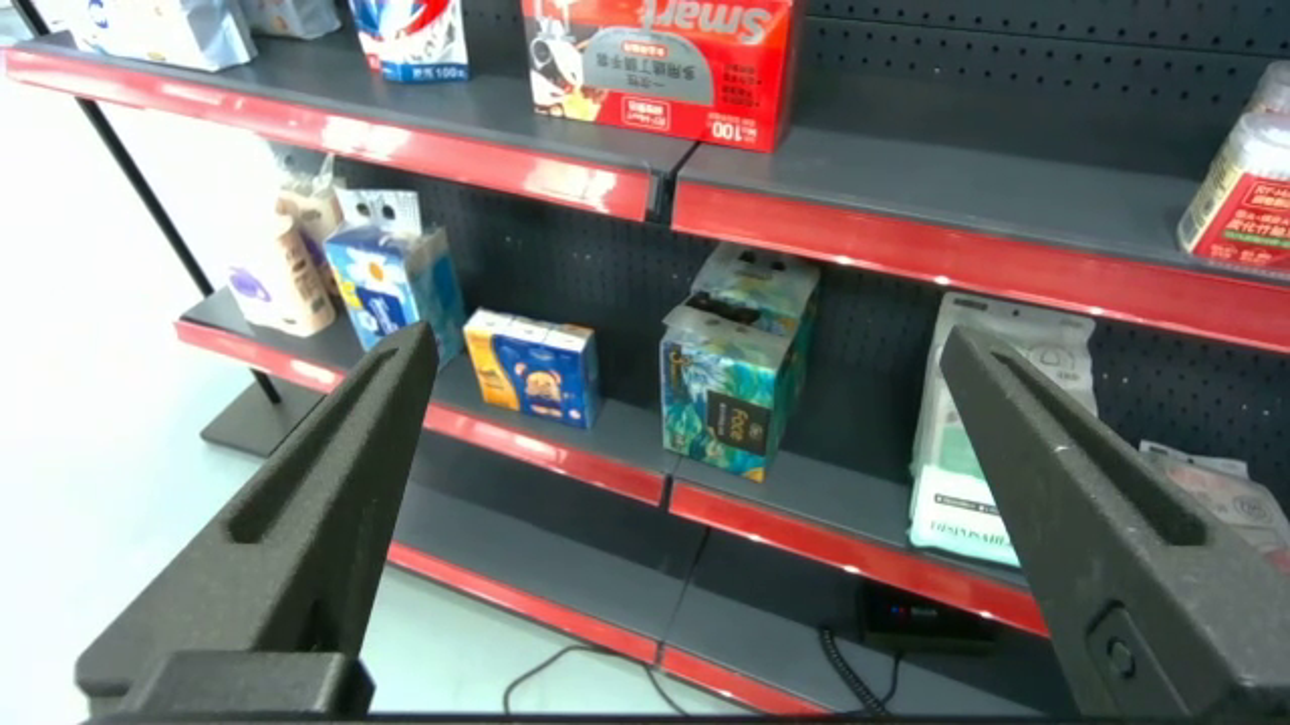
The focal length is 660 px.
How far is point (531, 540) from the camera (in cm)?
112.5
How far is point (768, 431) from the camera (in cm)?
72.7
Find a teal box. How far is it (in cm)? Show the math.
Pixel: (396, 274)
Edge pixels: (347, 309), (456, 281)
Apparent size = √((456 - 347)² + (309 - 281)²) = 113 px
Actual size ≈ 15.0 cm
Depth = focal length × actual size / apparent size = 660 × 15.0 / 113 = 87.6 cm
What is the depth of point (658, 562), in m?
1.098
